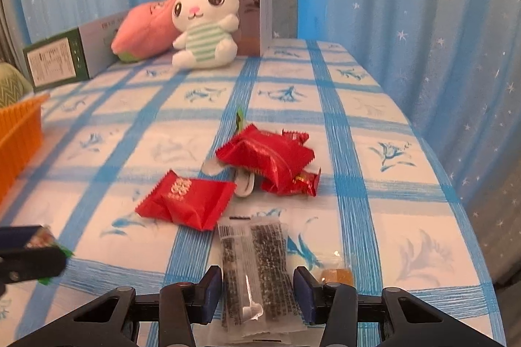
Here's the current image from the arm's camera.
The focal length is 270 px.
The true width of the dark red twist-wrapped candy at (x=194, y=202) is 3 cm.
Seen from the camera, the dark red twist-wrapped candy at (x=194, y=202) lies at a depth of 19 cm.
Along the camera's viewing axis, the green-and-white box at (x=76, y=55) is 41 cm out.
